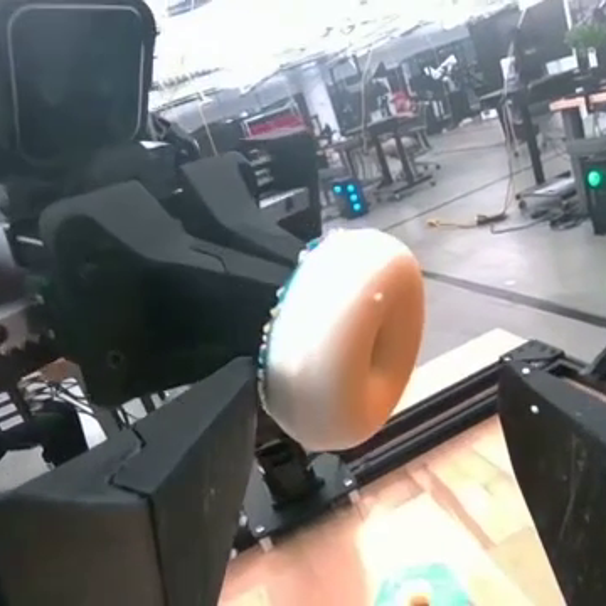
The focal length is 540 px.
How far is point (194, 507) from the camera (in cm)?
7.5
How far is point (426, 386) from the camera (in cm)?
77.2
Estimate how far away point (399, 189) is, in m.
5.732
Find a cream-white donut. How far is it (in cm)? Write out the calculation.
Location: (342, 342)
Edges: (303, 443), (384, 232)
Apparent size = sqrt((384 - 303)^2 + (443 - 232)^2) = 226 px
True size: about 4.8 cm
Depth = focal length * true size / apparent size = 540 * 4.8 / 226 = 11.5 cm
